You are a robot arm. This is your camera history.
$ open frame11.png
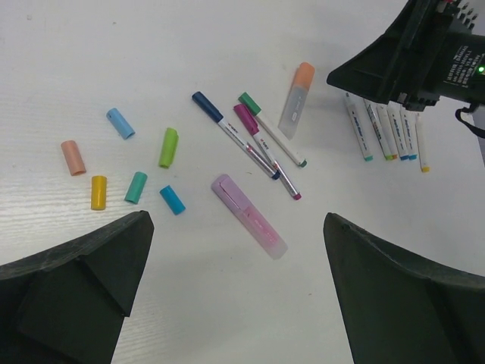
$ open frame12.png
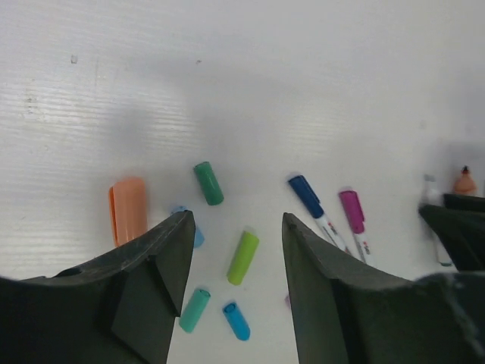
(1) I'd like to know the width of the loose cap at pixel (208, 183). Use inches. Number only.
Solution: 0.5
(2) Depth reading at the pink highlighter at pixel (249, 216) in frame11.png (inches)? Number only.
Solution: 13.2
